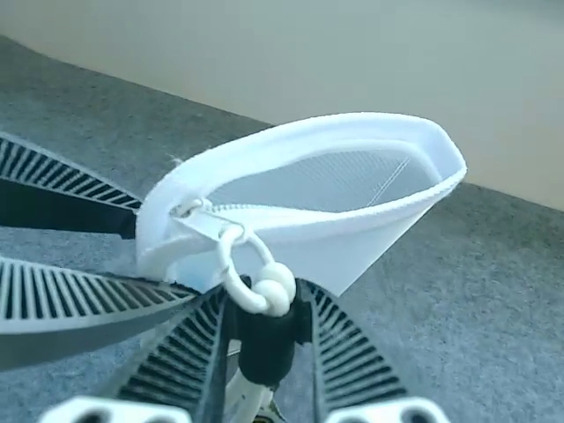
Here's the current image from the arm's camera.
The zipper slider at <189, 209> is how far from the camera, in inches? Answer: 5.6 in.
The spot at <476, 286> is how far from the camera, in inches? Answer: 14.9 in.
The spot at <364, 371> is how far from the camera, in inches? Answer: 3.3 in.
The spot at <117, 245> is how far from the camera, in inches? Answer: 14.0 in.
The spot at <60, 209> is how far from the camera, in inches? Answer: 5.6 in.
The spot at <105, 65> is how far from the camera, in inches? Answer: 23.9 in.
